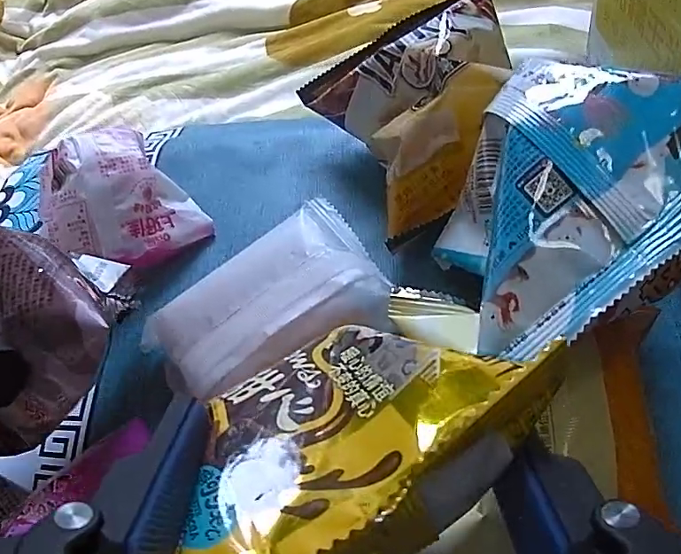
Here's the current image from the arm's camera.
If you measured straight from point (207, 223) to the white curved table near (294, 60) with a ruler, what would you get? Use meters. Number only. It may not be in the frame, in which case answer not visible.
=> not visible
closest to cam between the yellow packet near (340, 446) and point (621, 175)? It may not be in the frame, in which case answer not visible.
=> yellow packet near (340, 446)
